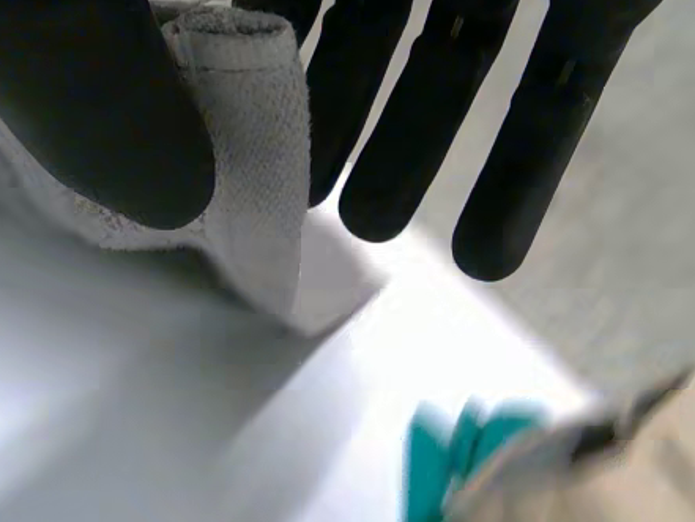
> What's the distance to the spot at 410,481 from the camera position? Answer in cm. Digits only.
31
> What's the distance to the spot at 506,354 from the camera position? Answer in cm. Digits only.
55
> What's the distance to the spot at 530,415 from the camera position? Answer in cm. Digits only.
37
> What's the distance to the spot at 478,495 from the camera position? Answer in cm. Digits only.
24
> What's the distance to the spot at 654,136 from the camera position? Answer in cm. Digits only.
53
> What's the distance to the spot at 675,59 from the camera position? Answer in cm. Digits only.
51
